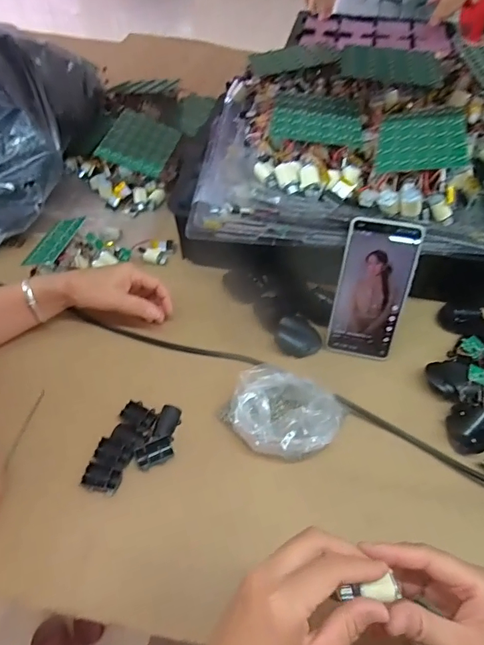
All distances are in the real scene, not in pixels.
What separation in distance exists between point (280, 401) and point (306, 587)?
0.244 m

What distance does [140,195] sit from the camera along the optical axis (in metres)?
0.694

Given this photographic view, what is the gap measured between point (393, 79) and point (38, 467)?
0.634 m

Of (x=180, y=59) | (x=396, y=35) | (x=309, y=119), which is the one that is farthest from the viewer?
(x=180, y=59)

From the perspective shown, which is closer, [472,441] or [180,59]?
[472,441]

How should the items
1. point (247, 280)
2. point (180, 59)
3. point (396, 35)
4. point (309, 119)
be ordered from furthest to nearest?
point (180, 59)
point (396, 35)
point (247, 280)
point (309, 119)

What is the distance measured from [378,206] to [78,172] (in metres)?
0.535

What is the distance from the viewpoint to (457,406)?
1.525 ft

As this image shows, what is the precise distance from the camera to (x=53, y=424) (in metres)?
0.469

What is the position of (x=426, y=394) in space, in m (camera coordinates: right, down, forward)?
(0.213, 0.084, 0.490)

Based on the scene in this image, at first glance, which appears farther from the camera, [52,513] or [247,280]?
[247,280]

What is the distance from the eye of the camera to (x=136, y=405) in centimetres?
47.7

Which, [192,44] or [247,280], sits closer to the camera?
[247,280]

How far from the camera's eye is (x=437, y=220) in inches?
18.30

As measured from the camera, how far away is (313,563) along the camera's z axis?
0.268m

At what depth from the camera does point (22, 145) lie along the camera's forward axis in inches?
23.79

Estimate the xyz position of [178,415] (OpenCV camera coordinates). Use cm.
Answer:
(-7.1, 10.5, 47.9)

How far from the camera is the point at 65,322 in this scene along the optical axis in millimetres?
556

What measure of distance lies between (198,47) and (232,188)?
82.3 centimetres

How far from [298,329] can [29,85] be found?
54.1 cm

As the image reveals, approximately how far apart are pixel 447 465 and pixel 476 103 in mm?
453

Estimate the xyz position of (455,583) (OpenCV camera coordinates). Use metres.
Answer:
(0.138, 0.169, 0.274)

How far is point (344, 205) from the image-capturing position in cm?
48.1
